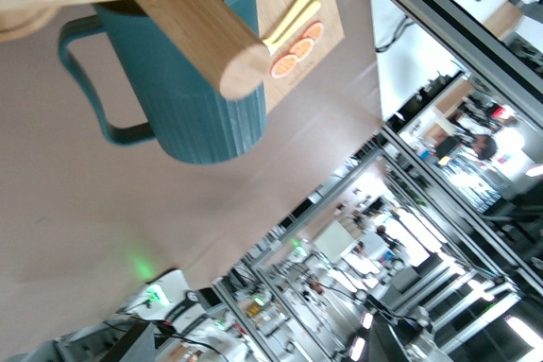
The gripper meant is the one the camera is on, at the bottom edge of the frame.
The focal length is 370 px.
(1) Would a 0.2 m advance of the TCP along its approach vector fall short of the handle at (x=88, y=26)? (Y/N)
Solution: N.
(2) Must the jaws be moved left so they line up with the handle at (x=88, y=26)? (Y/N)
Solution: Y.
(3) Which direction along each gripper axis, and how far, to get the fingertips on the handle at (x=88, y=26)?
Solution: Left 0.112 m, up 0.167 m and forward 0.075 m.
